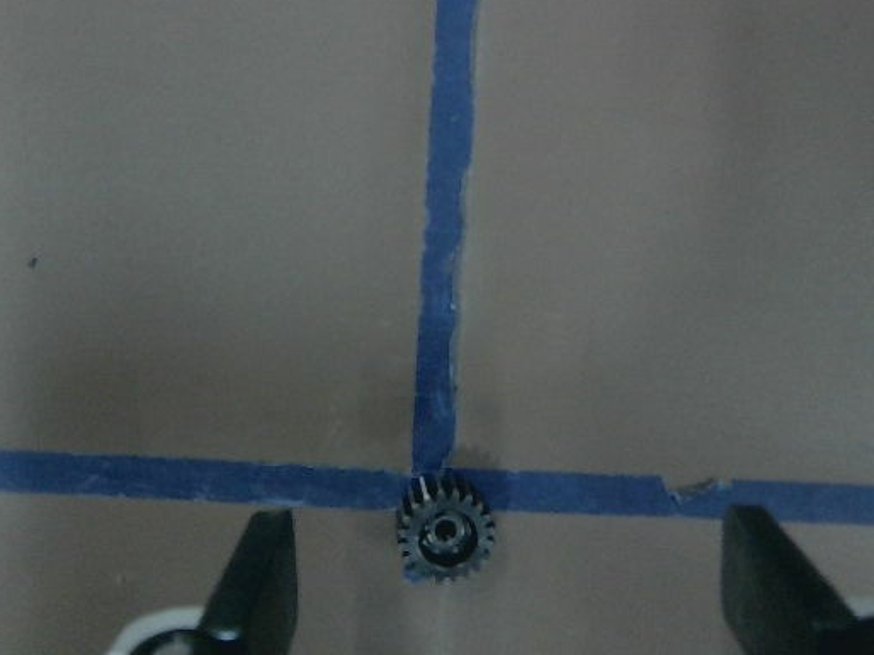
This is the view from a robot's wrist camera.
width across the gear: 0.9 inches.
